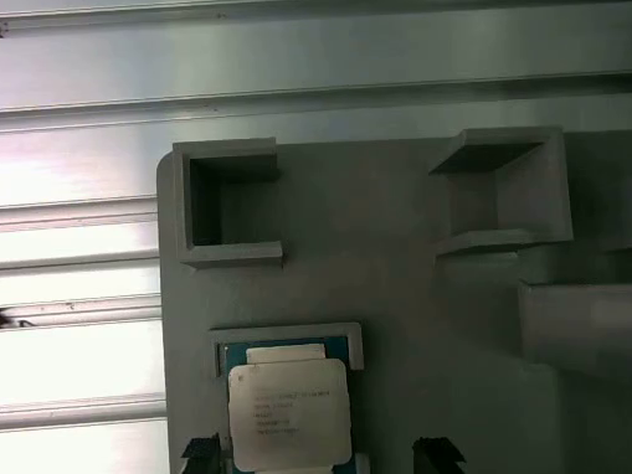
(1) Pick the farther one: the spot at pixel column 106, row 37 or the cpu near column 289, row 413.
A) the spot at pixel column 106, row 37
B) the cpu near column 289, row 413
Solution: A) the spot at pixel column 106, row 37
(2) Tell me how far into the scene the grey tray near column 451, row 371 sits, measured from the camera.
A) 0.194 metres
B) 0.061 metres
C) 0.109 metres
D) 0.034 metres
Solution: A) 0.194 metres
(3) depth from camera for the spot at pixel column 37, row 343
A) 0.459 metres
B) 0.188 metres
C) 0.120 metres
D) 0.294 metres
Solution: B) 0.188 metres
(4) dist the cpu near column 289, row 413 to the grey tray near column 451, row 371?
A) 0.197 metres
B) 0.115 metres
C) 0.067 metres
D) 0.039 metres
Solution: C) 0.067 metres
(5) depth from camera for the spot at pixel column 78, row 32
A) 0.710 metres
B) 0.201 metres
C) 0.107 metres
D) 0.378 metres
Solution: B) 0.201 metres
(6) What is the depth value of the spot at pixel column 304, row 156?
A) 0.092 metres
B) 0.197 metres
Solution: B) 0.197 metres
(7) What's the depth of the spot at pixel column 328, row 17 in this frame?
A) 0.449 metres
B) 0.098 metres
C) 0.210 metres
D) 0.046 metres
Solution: C) 0.210 metres
